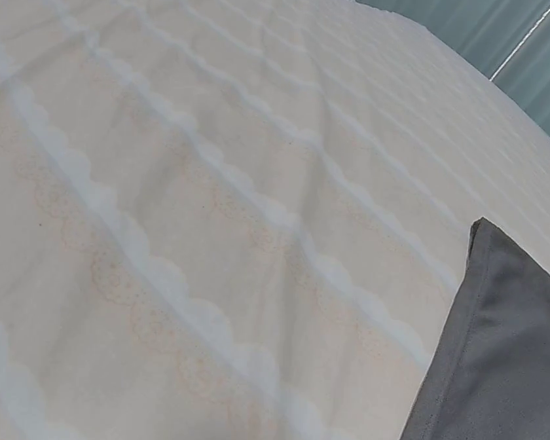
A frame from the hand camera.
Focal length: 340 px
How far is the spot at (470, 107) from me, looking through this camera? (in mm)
575 millimeters
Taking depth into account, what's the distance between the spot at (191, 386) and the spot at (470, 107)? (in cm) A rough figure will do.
66 centimeters
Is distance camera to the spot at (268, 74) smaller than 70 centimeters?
Yes
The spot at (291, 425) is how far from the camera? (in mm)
123 millimeters
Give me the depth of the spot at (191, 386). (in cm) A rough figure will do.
12 centimeters
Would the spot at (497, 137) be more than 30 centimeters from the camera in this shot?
Yes
